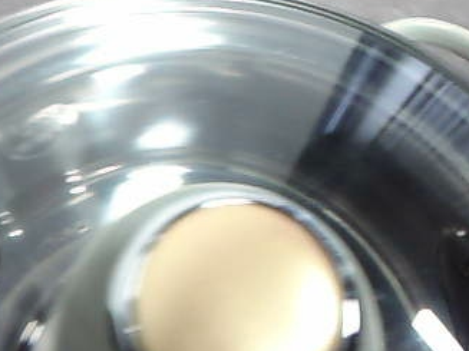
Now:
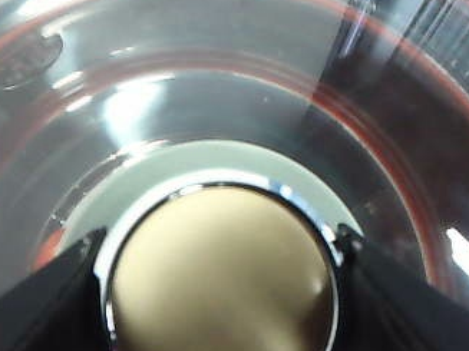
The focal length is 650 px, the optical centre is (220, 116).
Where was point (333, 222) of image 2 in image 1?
moved
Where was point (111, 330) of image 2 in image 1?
moved
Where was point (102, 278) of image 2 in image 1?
moved
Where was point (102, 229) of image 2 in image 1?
moved
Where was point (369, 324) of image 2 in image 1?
on the gripper
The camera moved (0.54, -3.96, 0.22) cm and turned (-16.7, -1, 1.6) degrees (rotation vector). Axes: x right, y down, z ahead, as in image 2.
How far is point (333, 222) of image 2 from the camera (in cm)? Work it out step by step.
In image 1: it moved, so can't triangulate
Depth ≈ 11.7 cm
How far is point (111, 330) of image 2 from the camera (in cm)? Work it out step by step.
In image 1: it moved, so can't triangulate
Depth ≈ 10.5 cm
